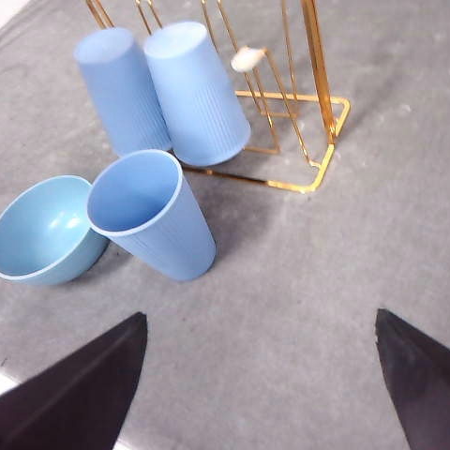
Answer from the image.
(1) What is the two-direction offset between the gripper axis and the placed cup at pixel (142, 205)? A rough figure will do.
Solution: left 11 cm, down 5 cm
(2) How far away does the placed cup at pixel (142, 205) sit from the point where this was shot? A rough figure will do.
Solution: about 38 cm
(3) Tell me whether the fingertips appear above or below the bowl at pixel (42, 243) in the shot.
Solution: below
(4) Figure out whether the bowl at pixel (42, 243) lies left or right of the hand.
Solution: left
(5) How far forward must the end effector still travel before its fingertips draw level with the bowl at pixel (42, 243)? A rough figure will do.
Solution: about 32 cm
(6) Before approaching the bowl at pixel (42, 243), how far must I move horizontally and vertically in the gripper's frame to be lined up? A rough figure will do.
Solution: left 23 cm, down 11 cm
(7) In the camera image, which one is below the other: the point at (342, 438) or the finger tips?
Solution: the point at (342, 438)
